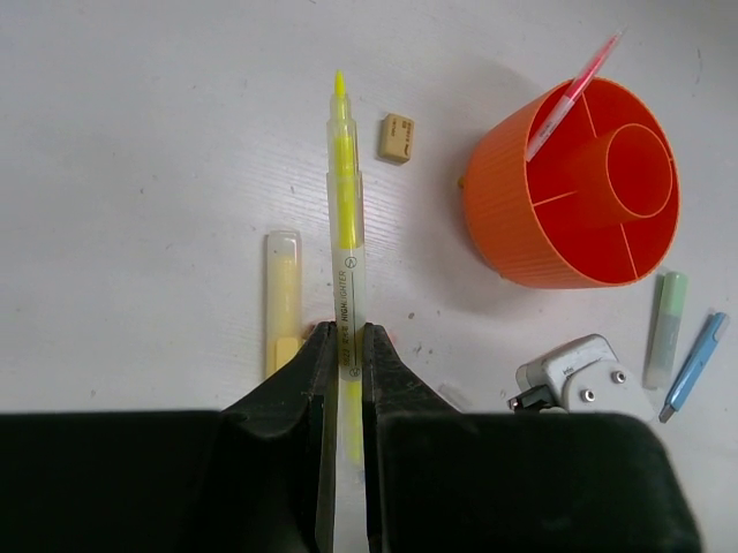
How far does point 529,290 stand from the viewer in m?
0.398

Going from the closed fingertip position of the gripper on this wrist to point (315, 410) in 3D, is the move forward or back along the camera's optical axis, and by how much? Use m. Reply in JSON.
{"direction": "back", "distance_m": 0.071}

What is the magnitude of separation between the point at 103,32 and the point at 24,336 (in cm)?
19.4

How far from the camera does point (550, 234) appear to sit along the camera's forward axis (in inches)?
13.70

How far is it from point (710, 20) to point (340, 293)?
0.644 metres

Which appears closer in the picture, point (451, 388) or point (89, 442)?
point (89, 442)

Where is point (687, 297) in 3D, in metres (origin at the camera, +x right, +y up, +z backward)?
(0.338, -0.016, -0.478)

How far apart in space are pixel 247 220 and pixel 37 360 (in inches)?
5.84

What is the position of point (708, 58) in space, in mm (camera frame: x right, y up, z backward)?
(392, 262, -521)

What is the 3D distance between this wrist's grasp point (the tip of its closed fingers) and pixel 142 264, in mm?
195

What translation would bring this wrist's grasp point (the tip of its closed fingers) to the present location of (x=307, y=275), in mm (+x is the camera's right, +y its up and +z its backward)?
(-41, 21, -175)

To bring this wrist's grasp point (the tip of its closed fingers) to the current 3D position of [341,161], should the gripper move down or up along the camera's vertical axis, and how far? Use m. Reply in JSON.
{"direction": "up", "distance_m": 0.049}

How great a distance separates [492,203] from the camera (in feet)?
1.049

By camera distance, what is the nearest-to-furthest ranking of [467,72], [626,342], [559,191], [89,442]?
[89,442] < [559,191] < [467,72] < [626,342]

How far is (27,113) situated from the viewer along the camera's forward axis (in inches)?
10.44

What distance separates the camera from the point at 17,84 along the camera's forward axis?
0.264 m

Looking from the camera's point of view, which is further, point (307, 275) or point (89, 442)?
point (307, 275)

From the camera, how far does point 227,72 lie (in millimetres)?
311

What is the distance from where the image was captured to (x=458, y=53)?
386 millimetres

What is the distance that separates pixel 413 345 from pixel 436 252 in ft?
0.251

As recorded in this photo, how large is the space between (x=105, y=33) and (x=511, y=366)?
1.256 ft

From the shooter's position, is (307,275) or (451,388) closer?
(307,275)

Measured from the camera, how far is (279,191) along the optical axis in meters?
0.320

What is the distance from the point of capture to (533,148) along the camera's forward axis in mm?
317

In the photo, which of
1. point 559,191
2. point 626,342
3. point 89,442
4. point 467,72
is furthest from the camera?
point 626,342

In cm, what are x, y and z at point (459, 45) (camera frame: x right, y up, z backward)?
(7.5, 20.5, -38.7)

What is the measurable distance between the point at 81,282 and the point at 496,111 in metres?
0.348
